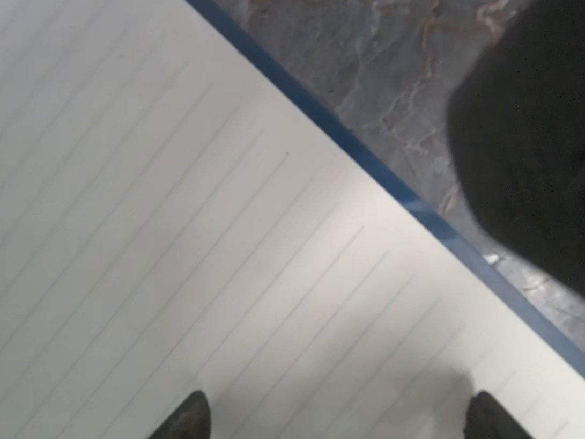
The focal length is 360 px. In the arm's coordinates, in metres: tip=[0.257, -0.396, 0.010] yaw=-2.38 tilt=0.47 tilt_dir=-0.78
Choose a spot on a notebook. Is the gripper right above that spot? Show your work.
Notebook: at (116, 228)
Going straight down, the gripper lands at: (340, 394)
Error right in the image ≈ -0.064 m
Error up in the image ≈ 0.043 m
Image right, in the arm's axes = (cos(yaw), sin(yaw)) = (cos(-2.38), sin(-2.38)) = (-0.724, -0.690)
Image up, in the arm's axes = (-sin(yaw), cos(yaw)) = (0.690, -0.724)
Move = error right × image right + error up × image up = -0.064 × (-0.724, -0.690) + 0.043 × (0.690, -0.724) = (0.076, 0.013) m
Target = tip + move = (0.257, -0.396) + (0.076, 0.013) = (0.333, -0.383) m
Length of the move = √(0.076² + 0.013²) = 0.077 m
Lined up (within 0.02 m)? 0.077 ≥ 0.02, so no
